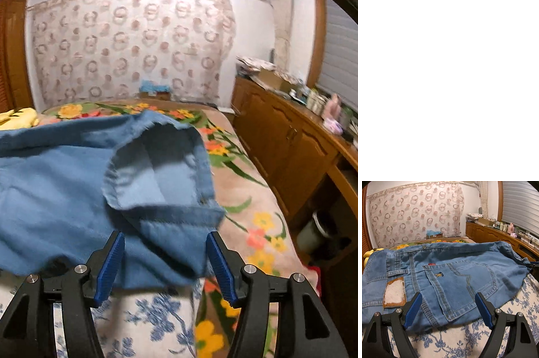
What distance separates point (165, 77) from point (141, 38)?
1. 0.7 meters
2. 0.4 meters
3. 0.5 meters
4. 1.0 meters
3
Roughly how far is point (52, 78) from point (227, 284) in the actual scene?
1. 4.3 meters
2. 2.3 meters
2
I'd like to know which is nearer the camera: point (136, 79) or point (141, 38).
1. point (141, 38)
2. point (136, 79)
1
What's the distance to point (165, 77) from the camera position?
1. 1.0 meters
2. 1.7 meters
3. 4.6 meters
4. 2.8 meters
2
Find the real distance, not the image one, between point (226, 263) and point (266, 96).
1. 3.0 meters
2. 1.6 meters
2
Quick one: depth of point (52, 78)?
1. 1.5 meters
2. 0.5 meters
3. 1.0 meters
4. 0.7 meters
1
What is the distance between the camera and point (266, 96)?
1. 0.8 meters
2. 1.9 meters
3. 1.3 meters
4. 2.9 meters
3
